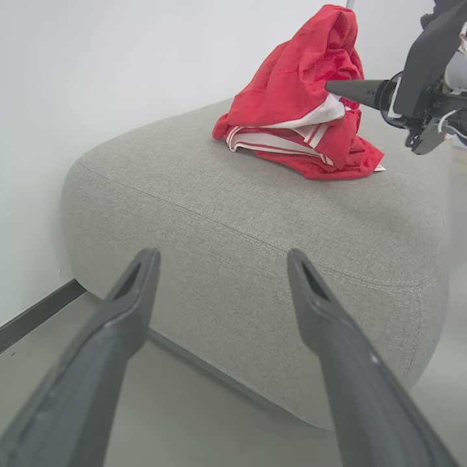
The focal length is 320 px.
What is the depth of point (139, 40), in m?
0.567
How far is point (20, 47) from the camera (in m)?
0.410
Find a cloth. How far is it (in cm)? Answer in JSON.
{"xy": [288, 120], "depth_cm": 37.4}
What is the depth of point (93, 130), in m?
0.557
